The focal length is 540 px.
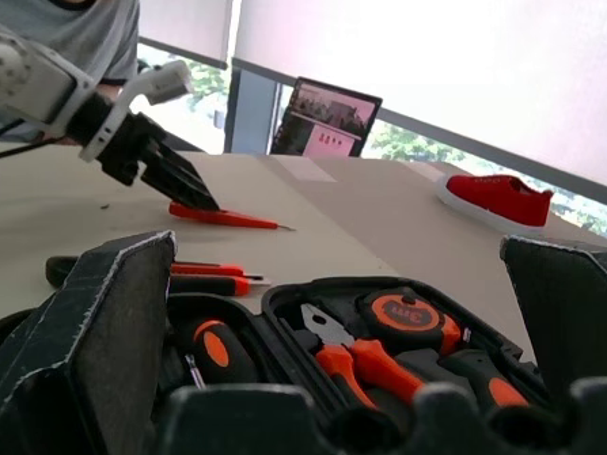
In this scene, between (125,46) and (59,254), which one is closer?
(59,254)

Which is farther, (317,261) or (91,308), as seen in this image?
(317,261)

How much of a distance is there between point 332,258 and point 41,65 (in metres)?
0.277

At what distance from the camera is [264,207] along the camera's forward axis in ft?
1.894

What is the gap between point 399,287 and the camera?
15.28 inches

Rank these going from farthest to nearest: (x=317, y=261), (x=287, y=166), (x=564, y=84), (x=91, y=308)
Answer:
(x=564, y=84) > (x=287, y=166) > (x=317, y=261) > (x=91, y=308)

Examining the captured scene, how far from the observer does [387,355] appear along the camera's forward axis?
32.4 cm

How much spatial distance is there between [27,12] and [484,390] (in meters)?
1.018

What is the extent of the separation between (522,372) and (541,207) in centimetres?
38.9

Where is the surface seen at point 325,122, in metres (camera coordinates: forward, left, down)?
(1.153, -0.049, -0.225)

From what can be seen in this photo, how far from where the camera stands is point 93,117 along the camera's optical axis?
1.412 ft

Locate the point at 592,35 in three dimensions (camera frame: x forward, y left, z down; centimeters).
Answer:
(86.8, -47.1, -31.2)

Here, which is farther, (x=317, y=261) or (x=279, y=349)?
(x=317, y=261)

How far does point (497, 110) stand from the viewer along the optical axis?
1011 mm

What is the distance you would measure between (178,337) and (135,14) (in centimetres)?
106.2

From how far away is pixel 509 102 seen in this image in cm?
99.0

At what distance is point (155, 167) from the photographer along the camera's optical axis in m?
0.453

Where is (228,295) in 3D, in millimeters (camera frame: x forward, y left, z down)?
(392, 53, 49)

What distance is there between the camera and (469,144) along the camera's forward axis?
1.054m

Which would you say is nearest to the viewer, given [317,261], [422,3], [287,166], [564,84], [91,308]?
[91,308]

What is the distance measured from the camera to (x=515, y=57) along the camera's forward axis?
977 mm

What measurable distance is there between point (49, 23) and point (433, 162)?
0.745 metres

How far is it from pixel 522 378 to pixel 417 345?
61mm
